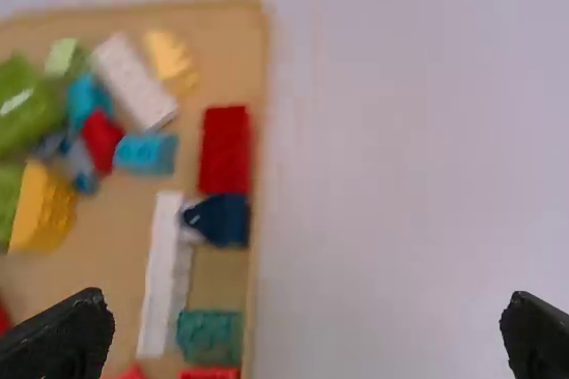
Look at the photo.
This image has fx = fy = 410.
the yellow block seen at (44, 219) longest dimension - 5.4 centimeters
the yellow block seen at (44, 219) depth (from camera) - 27.2 centimeters
